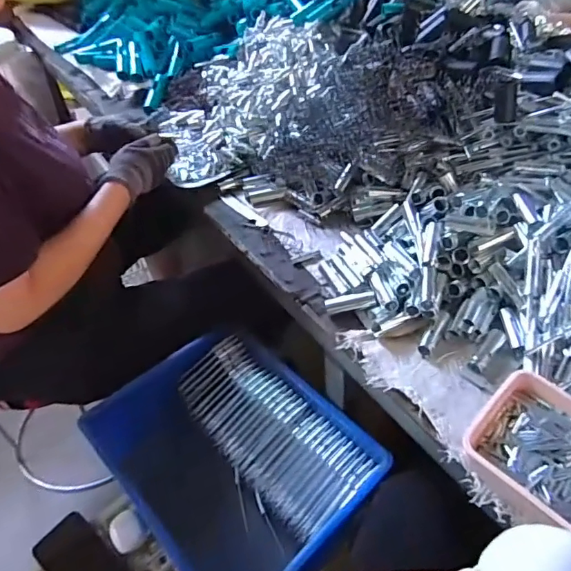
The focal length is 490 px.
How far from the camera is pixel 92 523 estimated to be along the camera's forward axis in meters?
0.865

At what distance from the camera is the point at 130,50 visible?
126.1 cm

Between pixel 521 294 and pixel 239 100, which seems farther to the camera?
pixel 239 100

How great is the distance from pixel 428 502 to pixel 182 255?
1001 millimetres

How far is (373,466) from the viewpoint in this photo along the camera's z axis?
753mm

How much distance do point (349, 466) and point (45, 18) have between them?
159.0 cm

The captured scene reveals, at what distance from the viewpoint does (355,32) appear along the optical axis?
106.4 centimetres

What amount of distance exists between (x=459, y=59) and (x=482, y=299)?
0.469 m

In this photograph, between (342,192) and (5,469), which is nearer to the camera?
(342,192)

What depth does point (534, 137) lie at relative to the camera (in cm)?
74.0

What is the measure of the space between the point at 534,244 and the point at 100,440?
0.708 m

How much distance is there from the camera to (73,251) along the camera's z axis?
2.531 ft

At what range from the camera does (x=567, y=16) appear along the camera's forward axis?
1.529 metres

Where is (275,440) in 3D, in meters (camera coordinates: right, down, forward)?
(-0.010, 0.246, 0.821)

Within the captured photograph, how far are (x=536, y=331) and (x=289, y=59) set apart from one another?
74.6cm

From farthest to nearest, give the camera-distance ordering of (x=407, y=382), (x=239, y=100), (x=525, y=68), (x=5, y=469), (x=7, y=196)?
(x=5, y=469) > (x=239, y=100) > (x=525, y=68) > (x=7, y=196) > (x=407, y=382)

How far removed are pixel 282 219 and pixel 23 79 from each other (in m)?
1.144

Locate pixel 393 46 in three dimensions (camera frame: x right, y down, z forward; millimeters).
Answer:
(196, -436, 850)

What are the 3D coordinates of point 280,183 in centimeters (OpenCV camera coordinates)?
(-0.6, -18.6, 89.1)

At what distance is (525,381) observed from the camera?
1.864 feet

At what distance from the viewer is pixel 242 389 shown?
889 mm

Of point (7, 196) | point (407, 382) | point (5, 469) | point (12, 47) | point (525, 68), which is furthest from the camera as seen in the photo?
point (12, 47)

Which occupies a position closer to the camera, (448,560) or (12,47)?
(448,560)
